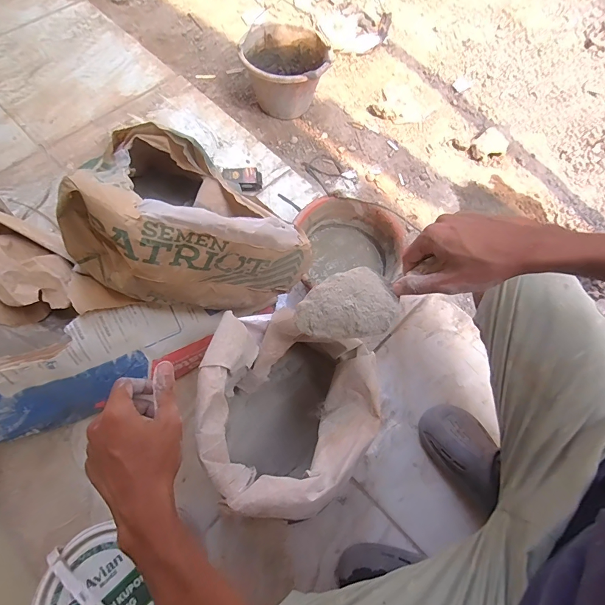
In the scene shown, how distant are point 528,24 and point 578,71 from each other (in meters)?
0.303

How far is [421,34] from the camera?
54.84 inches

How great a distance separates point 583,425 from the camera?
0.452 m

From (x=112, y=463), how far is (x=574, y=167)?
143.8 cm

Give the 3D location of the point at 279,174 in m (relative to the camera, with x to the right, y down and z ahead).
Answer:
(-0.065, -0.364, 1.010)

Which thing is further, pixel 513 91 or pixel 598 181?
pixel 513 91

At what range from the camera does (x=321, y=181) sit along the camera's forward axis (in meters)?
1.039

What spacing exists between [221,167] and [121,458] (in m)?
0.841

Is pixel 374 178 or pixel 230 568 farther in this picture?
pixel 374 178

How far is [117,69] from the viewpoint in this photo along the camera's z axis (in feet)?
3.777

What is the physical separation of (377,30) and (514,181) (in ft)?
2.772

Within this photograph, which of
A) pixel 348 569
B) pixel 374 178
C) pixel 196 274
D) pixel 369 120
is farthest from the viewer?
pixel 369 120

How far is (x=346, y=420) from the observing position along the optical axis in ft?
1.647

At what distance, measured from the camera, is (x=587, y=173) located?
3.663 ft

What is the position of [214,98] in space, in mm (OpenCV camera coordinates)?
(-281, -652, 1131)

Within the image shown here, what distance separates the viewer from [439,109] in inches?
47.14

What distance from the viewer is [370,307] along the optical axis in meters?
0.405

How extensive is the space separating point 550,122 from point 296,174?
3.050ft

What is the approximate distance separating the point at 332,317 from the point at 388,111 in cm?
101.9

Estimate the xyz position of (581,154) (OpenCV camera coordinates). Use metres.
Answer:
(0.908, -0.480, 1.153)

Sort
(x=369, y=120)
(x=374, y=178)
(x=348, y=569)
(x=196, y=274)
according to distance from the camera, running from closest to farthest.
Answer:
(x=196, y=274) → (x=348, y=569) → (x=374, y=178) → (x=369, y=120)

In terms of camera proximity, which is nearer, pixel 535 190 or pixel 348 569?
pixel 348 569

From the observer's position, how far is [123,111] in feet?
3.518
